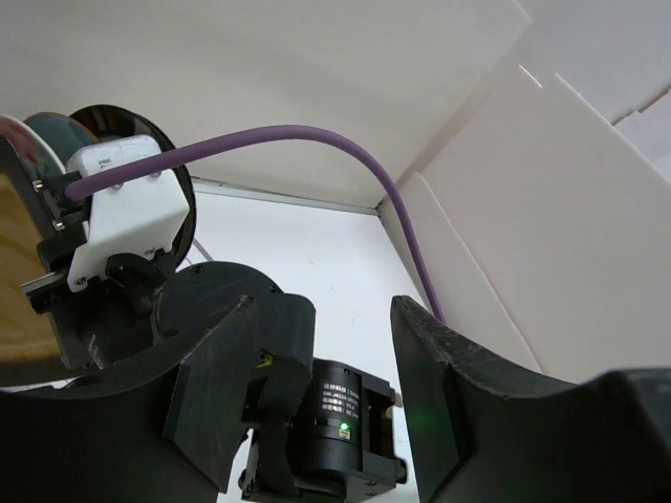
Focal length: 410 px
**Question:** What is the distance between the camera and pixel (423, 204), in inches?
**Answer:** Somewhere near 41.6 in.

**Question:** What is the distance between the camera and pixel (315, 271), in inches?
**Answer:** Somewhere near 32.2 in.

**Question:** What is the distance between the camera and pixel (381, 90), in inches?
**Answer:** Somewhere near 31.4 in.

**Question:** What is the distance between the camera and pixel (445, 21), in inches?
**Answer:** Somewhere near 28.6 in.

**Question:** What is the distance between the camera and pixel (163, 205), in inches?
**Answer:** Somewhere near 8.1 in.

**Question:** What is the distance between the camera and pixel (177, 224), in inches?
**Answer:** Somewhere near 8.8 in.

